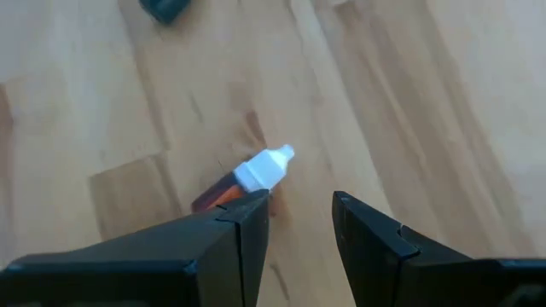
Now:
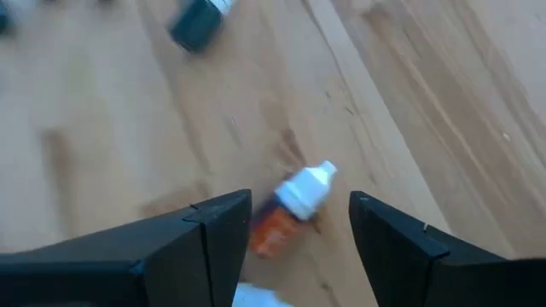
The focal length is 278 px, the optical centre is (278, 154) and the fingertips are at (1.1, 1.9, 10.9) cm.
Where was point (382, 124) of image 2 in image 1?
[343, 116]
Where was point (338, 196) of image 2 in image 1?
[295, 181]
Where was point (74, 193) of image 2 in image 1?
[16, 156]
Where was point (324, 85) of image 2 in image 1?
[292, 73]
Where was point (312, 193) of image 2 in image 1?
[270, 175]
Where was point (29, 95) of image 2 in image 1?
out of view
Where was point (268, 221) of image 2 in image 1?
[222, 197]
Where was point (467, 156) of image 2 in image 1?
[415, 154]
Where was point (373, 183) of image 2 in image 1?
[329, 171]
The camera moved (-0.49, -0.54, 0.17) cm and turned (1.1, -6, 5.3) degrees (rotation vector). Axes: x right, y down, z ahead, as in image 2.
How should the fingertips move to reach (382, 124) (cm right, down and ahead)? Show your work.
Same point in image 1: (343, 116)
Lens distortion: small, but there's too little parallax to triangulate reliably
Depth ≈ 12.4 cm
Right of the camera = (x - centre x) * depth / focal length = (382 - 278) * 12.4 / 278 = 4.6 cm
Down from the camera = (y - centre y) * depth / focal length = (124 - 154) * 12.4 / 278 = -1.3 cm
From the fingertips = (right, down, depth) - fingertips = (4.6, -1.3, 12.4) - (1.1, 1.9, 10.9) = (3.5, -3.2, 1.5) cm
Between the fingers? no
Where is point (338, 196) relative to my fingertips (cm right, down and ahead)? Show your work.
Same point in image 1: (295, 181)
Lens distortion: small
With the camera's turn undone = (295, 181) rotated by (-1.1, 6, -5.3) degrees = (327, 184)
Shift in y = 184 - 196 = -12 px
Pixels from centre = 184 - 154 = 30 px
Depth = (focal length * move down - pixels from centre * move ahead) / shift = (278 * (-0.54) - 30 * 0.17) / (-12) = (-150.12 - 5.1) / (-12) = -155.22 / (-12) = 12.9 cm
Right of the camera = (x - centre x) * depth / focal length = (338 - 278) * 12.9 / 278 = 2.8 cm
Down from the camera = (y - centre y) * depth / focal length = (196 - 154) * 12.9 / 278 = 1.9 cm
From the fingertips = (right, down, depth) - fingertips = (2.8, 1.9, 12.9) - (1.1, 1.9, 10.9) = (1.7, 0.0, 2.0) cm
Between the fingers? no
